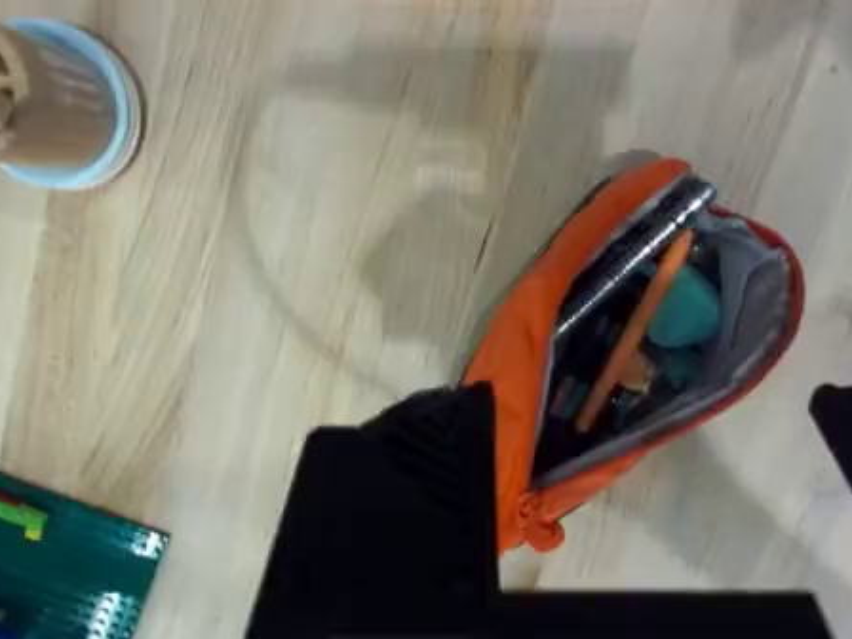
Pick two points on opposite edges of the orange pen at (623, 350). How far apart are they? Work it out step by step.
Physical size ≈ 11.2 cm
Edges: (580, 430), (689, 229)
Apparent size = √((689 − 580)² + (430 − 229)²) = 229 px
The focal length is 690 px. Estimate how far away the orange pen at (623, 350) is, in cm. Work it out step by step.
Depth = focal length × physical size / apparent size = 690 × 11.2 / 229 = 33.7 cm
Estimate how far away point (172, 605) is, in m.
0.42
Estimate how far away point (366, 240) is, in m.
0.38
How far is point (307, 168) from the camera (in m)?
0.37
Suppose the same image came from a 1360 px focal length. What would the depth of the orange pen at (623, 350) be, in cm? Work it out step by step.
Depth = focal length × physical size / apparent size = 1360 × 11.2 / 229 = 66.5 cm
